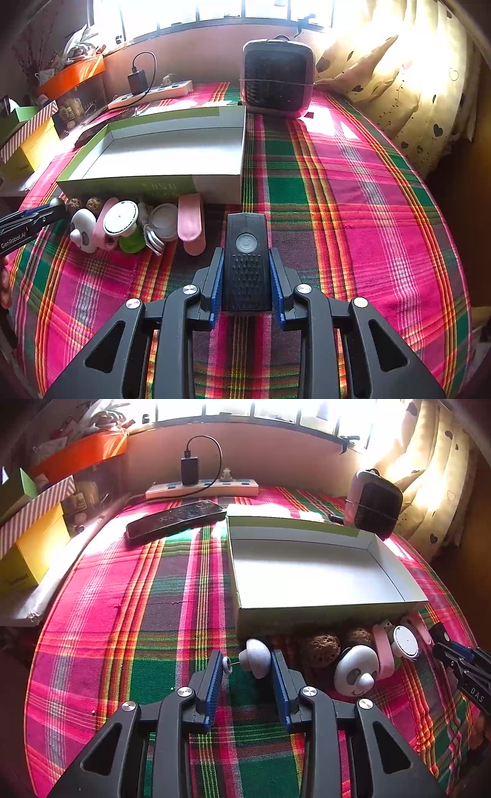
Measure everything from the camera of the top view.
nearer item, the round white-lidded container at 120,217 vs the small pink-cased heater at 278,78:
The round white-lidded container
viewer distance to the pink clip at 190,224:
13.1 cm
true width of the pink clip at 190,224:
2.0 cm
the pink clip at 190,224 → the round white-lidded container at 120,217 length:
5.8 cm
